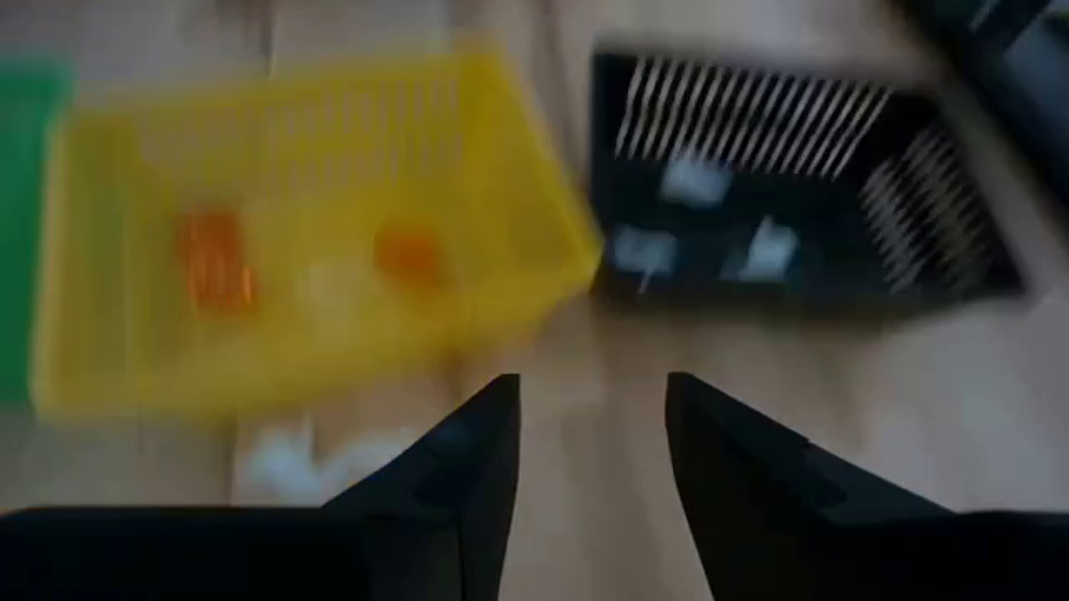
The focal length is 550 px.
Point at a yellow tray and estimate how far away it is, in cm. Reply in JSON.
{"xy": [336, 152], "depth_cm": 22.3}
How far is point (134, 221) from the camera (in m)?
0.19
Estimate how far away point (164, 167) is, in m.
0.20
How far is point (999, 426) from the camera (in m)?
0.22
